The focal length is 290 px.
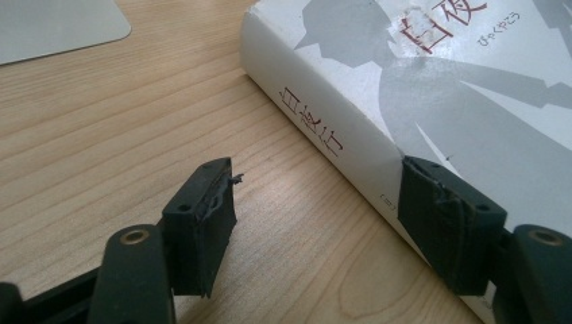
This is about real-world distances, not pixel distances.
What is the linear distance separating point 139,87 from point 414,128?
0.412 feet

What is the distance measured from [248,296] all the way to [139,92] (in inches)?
4.18

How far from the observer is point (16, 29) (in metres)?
0.142

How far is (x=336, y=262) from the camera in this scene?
0.119 m

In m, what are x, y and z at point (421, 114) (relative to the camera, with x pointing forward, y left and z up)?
(0.099, -0.046, 0.016)

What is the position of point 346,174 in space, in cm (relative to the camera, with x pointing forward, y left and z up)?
(13.3, -2.7, -0.6)

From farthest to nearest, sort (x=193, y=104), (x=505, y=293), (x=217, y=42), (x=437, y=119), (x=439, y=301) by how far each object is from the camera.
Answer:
(x=217, y=42), (x=193, y=104), (x=439, y=301), (x=437, y=119), (x=505, y=293)

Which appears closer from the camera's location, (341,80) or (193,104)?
(341,80)

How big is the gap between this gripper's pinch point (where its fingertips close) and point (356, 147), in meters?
0.024

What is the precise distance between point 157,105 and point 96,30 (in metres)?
0.060

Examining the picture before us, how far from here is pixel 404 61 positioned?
0.350 ft

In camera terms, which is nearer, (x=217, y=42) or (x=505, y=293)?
(x=505, y=293)

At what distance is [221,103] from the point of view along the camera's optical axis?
0.148 metres

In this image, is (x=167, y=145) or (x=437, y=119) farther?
(x=167, y=145)

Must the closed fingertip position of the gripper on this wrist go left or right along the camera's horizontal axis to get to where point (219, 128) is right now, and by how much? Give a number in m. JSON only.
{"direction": "left", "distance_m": 0.042}

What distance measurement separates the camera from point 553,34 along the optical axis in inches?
4.49

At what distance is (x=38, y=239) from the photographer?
101mm

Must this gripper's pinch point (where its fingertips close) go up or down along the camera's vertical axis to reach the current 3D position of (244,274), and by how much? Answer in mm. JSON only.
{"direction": "down", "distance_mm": 35}

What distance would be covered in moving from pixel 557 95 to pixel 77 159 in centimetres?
18.4

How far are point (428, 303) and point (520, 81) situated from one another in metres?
0.092

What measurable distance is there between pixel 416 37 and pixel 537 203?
70mm

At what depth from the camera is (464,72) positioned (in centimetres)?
10.5

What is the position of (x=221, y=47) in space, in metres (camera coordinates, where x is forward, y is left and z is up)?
(0.167, 0.037, 0.066)

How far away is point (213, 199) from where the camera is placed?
6.8 centimetres

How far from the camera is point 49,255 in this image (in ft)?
0.327

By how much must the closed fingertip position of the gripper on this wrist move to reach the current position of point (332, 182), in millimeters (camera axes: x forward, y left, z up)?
(23, -12, -2)

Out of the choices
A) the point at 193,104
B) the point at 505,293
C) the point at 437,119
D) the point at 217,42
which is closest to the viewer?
the point at 505,293
